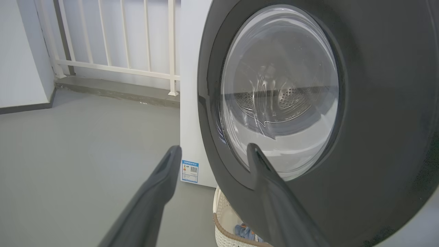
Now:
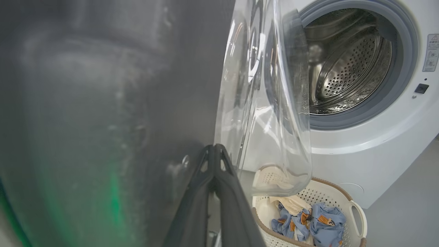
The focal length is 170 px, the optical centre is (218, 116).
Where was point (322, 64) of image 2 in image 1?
[275, 81]
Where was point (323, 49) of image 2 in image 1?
[275, 67]
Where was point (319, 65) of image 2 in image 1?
[274, 81]
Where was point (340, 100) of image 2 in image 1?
[293, 111]
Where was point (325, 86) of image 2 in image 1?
[280, 99]
